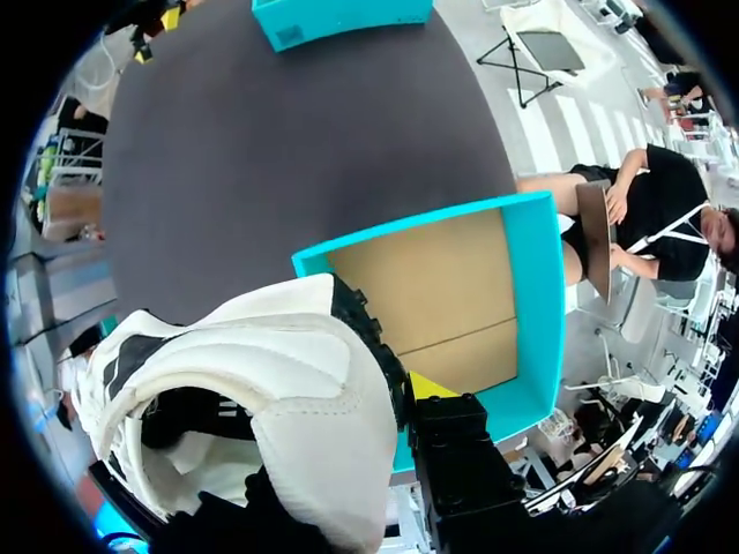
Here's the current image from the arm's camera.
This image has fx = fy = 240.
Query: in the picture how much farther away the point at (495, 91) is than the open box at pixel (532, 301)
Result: The point at (495, 91) sits deeper in the scene than the open box at pixel (532, 301), by 63.1 cm.
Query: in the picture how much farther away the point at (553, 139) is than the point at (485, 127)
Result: The point at (553, 139) sits deeper in the scene than the point at (485, 127), by 70.9 cm.
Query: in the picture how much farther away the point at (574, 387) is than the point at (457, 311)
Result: The point at (574, 387) sits deeper in the scene than the point at (457, 311), by 94.5 cm.
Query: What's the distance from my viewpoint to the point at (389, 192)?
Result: The point at (389, 192) lies at roughly 34.8 cm from the camera.
